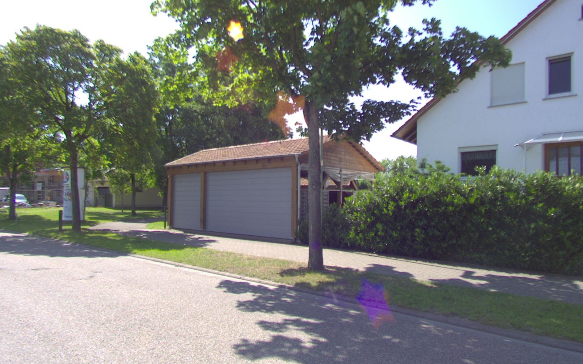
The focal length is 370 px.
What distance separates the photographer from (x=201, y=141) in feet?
110

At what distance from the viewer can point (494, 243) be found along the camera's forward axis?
870cm

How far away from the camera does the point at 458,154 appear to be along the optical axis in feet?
45.4

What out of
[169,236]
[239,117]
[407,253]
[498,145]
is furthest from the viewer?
[239,117]

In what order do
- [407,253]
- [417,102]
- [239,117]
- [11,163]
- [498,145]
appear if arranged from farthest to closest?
[239,117]
[11,163]
[498,145]
[407,253]
[417,102]

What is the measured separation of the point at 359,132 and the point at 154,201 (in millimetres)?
44467

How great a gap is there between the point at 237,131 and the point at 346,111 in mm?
26817

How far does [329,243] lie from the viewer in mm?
12010

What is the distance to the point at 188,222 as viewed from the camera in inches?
694

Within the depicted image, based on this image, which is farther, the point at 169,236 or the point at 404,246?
the point at 169,236

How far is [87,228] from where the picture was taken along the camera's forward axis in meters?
19.3

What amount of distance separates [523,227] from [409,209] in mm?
2646

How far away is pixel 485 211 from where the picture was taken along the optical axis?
882cm

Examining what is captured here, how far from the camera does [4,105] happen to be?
45.1 feet

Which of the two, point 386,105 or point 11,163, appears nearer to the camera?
point 386,105

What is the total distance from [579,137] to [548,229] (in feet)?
18.1

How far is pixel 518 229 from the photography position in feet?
27.5

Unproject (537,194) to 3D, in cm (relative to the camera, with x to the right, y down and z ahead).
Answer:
(552, 27, 837)

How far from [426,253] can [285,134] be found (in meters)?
37.3

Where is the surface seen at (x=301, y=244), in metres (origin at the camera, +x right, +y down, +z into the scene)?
(0.34, 2.13, 12.89)

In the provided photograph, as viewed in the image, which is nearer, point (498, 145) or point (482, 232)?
point (482, 232)

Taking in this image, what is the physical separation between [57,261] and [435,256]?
957 cm

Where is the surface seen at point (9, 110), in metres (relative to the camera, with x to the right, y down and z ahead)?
(-10.60, -2.60, 13.75)
